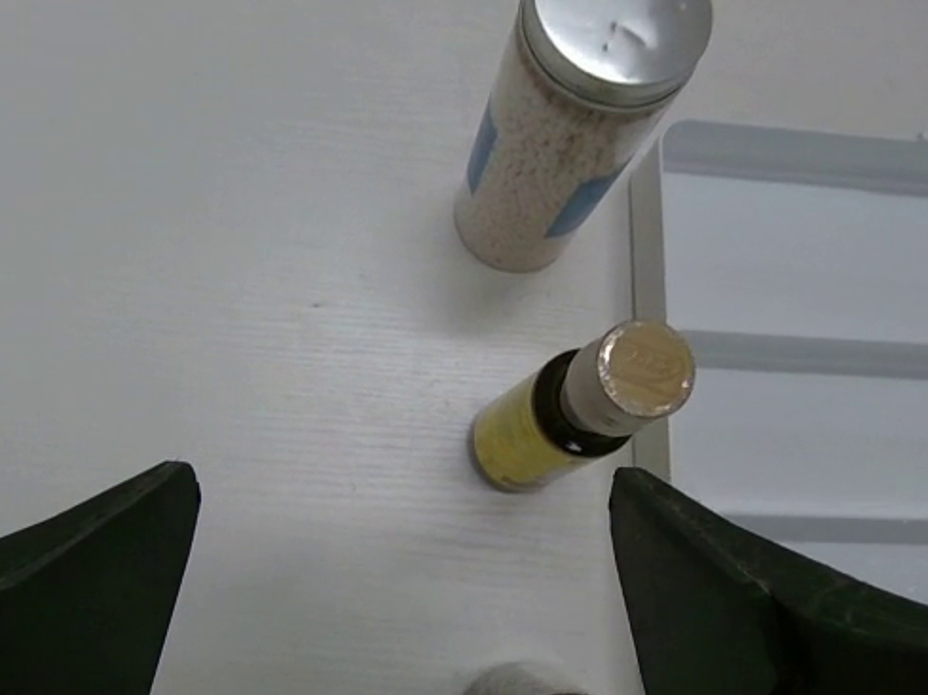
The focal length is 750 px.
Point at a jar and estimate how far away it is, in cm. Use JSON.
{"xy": [612, 35], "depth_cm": 22.0}
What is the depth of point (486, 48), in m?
0.38
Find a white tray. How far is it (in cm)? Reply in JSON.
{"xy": [851, 281], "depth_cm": 37.6}
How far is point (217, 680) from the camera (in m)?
0.31
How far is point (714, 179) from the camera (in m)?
0.38
